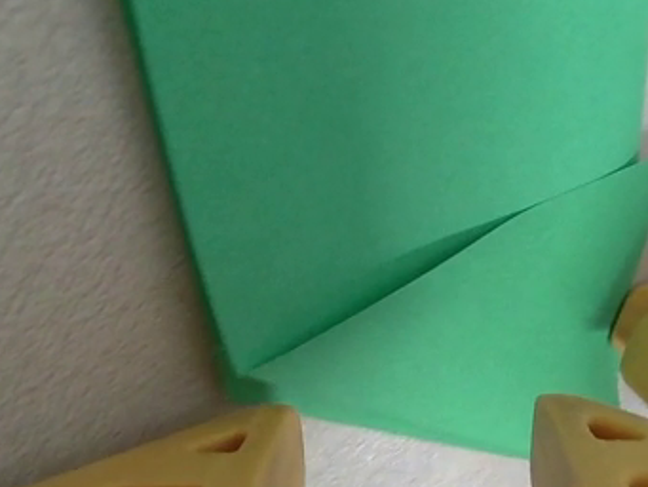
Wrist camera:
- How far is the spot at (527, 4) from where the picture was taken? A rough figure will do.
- Its depth is about 4 inches.
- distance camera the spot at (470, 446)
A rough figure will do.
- Roughly 6 inches from the viewpoint.
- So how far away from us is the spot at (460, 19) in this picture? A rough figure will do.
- That's 4 inches.
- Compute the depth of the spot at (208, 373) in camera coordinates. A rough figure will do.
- Its depth is about 4 inches.
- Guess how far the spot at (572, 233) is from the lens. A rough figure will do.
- Roughly 5 inches from the viewpoint.
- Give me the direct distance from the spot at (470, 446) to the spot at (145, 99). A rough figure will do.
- About 4 inches apart.
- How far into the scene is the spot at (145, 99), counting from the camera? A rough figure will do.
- The depth is 3 inches.
